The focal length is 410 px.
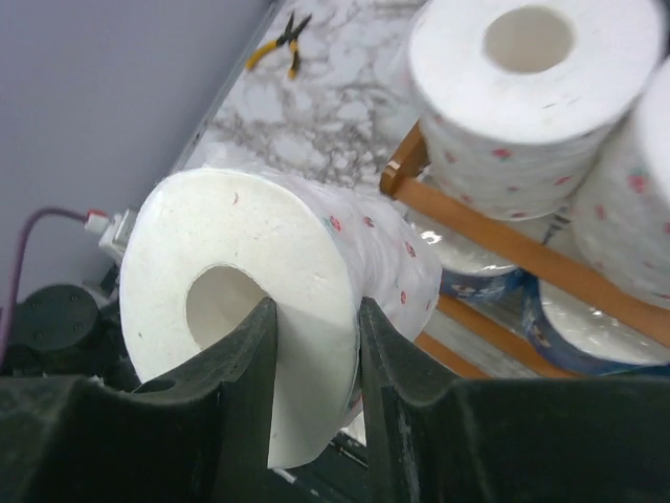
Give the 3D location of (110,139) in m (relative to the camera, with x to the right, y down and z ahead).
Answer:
(-0.386, -0.193, 0.692)

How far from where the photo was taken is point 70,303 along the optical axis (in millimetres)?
337

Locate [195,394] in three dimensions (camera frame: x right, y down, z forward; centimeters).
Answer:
(-2.4, 2.4, 6.9)

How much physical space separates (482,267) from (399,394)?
0.267 meters

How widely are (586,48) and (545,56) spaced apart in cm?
2.0

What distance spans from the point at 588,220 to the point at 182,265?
22.1 centimetres

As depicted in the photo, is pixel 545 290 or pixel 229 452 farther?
pixel 545 290

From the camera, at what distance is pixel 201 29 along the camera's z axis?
2.495 feet

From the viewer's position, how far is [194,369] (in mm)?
85

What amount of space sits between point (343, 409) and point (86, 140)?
2.314 feet

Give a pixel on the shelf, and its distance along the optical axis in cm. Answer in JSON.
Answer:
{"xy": [503, 239], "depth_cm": 28.2}

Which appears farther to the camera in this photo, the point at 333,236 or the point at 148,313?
the point at 148,313

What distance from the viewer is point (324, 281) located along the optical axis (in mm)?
133

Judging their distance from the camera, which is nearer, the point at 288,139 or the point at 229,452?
the point at 229,452

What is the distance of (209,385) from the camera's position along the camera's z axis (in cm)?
7.6

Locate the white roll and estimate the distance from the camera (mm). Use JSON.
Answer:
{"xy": [236, 225], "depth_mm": 143}

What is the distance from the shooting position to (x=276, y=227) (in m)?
0.137

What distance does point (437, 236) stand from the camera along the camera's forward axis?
0.328 metres

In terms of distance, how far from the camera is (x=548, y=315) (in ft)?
0.955
